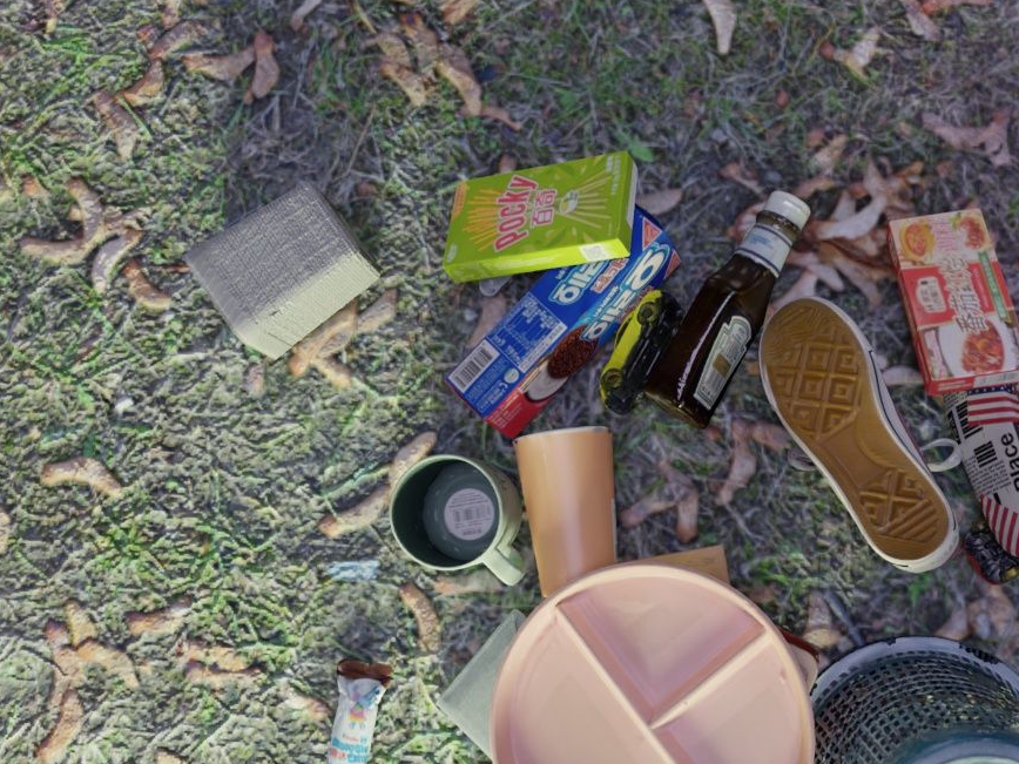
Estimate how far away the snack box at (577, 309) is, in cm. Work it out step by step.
Edges: (657, 220), (476, 413)
Real span ≈ 21.1 cm
Apparent span = √((657 - 476)² + (413 - 220)²) = 265 px
Focal length ≈ 1080 px
Depth = focal length · real span / apparent span = 1080 · 21.1 / 265 = 86.0 cm
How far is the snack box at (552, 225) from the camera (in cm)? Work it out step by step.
Edges: (448, 231), (634, 203)
Real span ≈ 15.0 cm
Apparent span = √((634 - 448)² + (231 - 203)²) = 188 px
Depth = focal length · real span / apparent span = 1080 · 15.0 / 188 = 86.2 cm
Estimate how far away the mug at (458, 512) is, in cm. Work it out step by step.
Edges: (389, 518), (523, 518)
Real span ≈ 10.2 cm
Apparent span = 523 - 389 = 134 px
Depth = focal length · real span / apparent span = 1080 · 10.2 / 134 = 82.2 cm
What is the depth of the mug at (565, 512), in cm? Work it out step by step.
Edges: (555, 430), (580, 577)
Real span ≈ 11.5 cm
Apparent span = √((580 - 555)² + (577 - 430)²) = 149 px
Depth = focal length · real span / apparent span = 1080 · 11.5 / 149 = 83.4 cm
